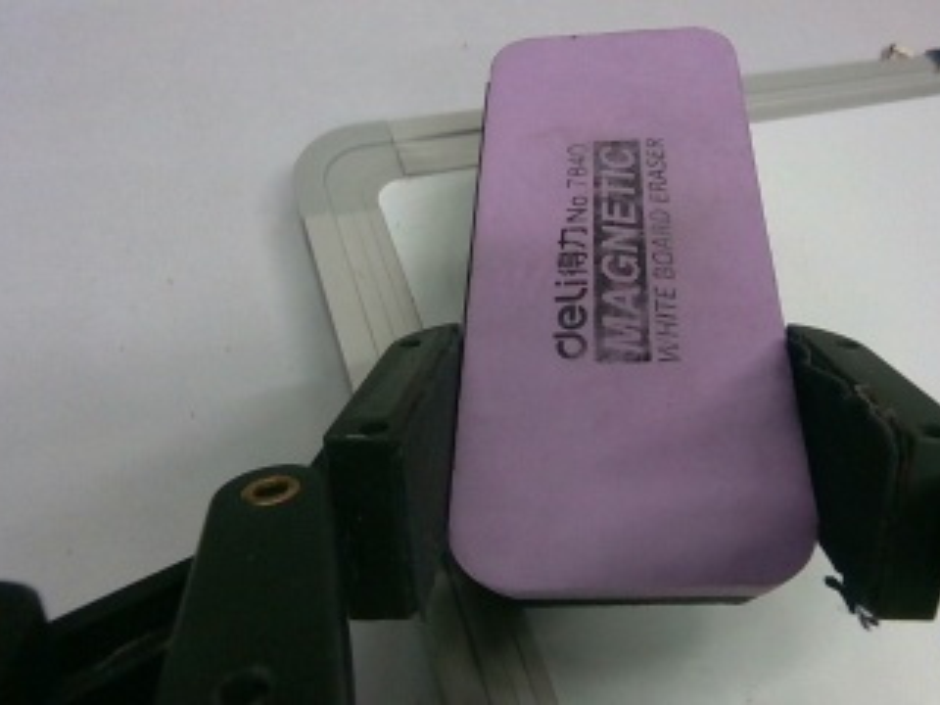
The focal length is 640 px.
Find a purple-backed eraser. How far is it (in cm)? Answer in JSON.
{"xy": [633, 489], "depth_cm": 8.4}
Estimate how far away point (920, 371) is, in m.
0.155
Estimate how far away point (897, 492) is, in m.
0.070
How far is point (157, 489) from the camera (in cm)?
11.8
